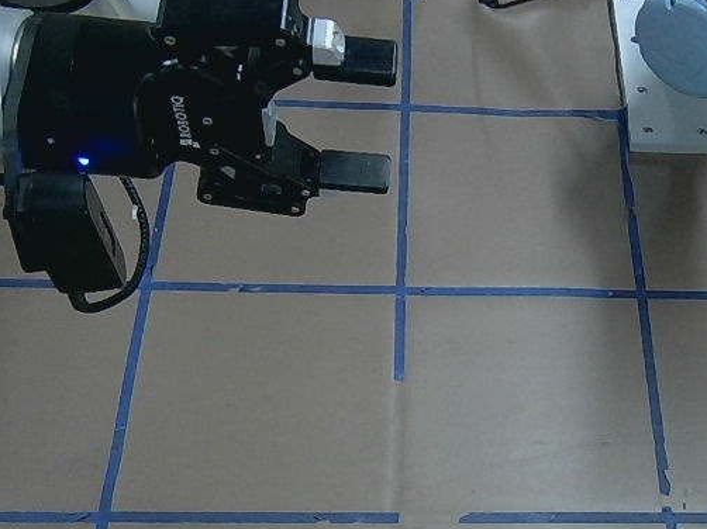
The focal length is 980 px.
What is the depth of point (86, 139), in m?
0.46
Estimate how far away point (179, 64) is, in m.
0.45
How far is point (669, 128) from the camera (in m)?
1.08
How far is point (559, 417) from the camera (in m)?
0.90
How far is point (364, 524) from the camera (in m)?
0.84
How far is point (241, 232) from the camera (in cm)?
99.5
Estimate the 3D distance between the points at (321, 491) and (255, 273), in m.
0.25
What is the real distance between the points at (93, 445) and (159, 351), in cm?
10.7
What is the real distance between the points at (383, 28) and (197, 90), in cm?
74.3
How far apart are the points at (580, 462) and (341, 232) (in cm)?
34.2
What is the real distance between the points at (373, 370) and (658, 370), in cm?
27.1
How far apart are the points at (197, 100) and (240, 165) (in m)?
0.05
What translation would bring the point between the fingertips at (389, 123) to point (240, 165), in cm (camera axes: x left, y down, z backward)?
7.8, 2.0, -0.8
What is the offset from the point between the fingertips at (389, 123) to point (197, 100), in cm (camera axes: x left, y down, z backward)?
8.8, -0.3, 3.1
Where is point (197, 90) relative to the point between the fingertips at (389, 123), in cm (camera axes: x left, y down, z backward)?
8.6, -0.5, 3.9
